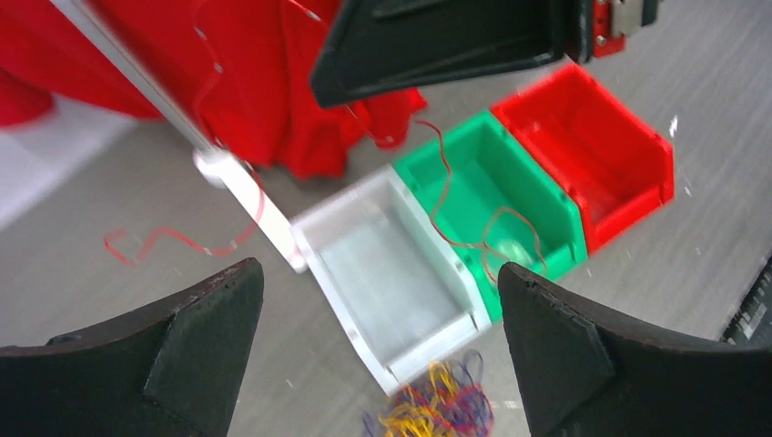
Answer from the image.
**Question:** how big is the red plastic bin at [604, 155] lengthwise
Options: 669 mm | 179 mm | 431 mm | 278 mm
**Answer:** 179 mm

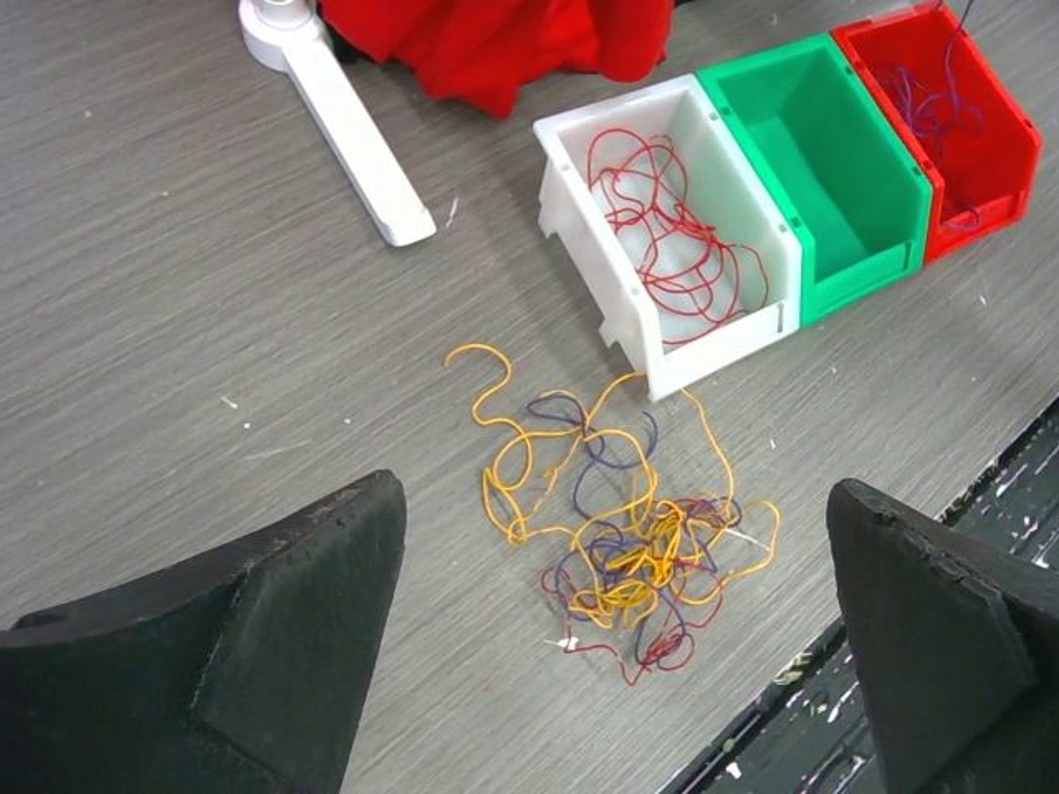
**Question:** how big is the white bin at [667, 108] lengthwise
Options: 187 mm | 388 mm
**Answer:** 187 mm

